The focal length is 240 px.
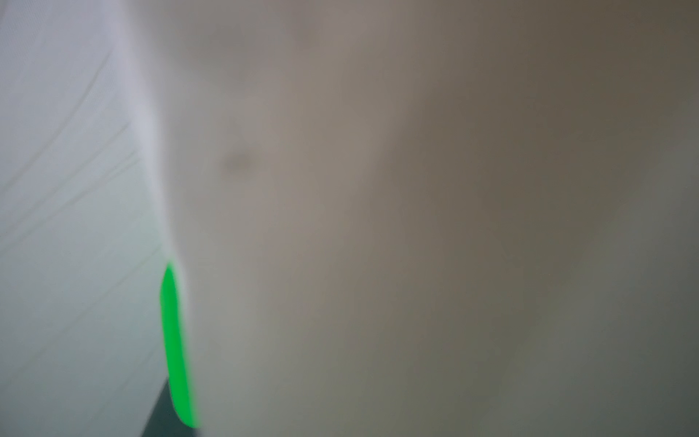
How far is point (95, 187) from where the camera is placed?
1.063 ft

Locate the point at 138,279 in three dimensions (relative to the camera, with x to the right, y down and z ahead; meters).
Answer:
(-0.314, 0.093, 0.367)

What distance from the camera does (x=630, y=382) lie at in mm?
130

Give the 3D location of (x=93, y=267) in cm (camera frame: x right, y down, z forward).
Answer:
(-34.0, 6.8, 32.7)

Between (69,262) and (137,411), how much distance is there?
24.4cm

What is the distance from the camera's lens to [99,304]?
1.098ft

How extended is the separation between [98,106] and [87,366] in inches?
12.96

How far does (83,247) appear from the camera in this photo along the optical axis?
1.042 feet

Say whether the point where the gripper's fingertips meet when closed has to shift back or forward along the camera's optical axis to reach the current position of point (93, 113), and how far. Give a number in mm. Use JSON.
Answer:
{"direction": "forward", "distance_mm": 227}

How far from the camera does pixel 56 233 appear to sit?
300 mm

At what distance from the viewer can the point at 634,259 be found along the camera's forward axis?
0.147 meters

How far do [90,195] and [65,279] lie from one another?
0.338 feet

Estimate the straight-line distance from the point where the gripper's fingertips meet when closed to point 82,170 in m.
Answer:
0.420

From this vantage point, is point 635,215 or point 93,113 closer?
point 635,215

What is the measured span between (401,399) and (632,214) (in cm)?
19.7

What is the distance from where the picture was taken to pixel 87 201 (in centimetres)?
31.9

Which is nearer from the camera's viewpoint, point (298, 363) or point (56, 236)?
point (298, 363)

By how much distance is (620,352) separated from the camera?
136mm

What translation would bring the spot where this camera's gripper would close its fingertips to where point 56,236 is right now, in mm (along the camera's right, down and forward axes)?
(-358, -23, 205)

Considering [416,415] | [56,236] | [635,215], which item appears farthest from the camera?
[56,236]

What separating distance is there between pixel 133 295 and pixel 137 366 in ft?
0.354

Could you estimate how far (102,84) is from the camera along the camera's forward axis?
32.7 centimetres

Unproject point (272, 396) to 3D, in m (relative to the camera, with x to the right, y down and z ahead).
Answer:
(-0.054, 0.125, 0.178)

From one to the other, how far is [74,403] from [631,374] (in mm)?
571

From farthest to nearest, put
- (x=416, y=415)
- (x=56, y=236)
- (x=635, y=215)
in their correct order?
(x=56, y=236) → (x=635, y=215) → (x=416, y=415)

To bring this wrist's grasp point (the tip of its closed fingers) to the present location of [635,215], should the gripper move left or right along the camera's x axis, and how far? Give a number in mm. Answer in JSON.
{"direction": "right", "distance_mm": 183}

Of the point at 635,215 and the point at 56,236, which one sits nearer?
the point at 635,215
